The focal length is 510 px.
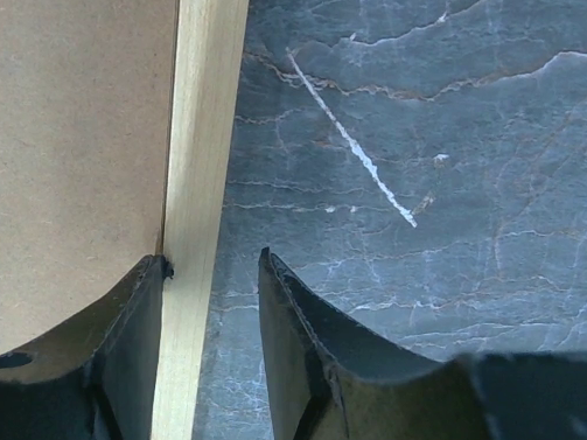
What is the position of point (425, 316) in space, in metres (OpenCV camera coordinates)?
(0.045, 0.034, 0.187)

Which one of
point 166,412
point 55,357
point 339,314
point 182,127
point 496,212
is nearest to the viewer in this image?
point 55,357

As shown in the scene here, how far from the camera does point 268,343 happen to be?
0.122 meters

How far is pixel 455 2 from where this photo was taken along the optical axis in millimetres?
131

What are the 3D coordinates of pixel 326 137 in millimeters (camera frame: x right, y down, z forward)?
(9, -24, 146)

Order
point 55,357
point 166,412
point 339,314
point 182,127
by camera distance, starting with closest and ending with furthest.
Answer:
point 55,357
point 339,314
point 182,127
point 166,412

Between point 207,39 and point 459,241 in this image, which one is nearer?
point 207,39

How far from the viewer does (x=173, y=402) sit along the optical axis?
0.607 feet

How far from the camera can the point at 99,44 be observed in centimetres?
11.6

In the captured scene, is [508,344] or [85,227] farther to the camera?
[508,344]

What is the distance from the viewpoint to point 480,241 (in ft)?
0.564

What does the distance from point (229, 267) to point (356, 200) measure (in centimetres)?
4.6

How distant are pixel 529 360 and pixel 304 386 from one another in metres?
0.044

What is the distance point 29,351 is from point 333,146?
100 mm

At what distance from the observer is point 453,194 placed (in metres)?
0.161

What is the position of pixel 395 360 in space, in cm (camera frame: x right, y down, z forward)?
(1.4, 2.0, 7.6)

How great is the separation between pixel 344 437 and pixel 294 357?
2.6cm

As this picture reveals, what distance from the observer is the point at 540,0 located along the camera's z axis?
0.134 m

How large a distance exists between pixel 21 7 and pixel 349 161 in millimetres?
96

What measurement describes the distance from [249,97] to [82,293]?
3.23 inches

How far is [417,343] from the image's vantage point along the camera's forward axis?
0.637 feet

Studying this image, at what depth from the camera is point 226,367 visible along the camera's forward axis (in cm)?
19.0
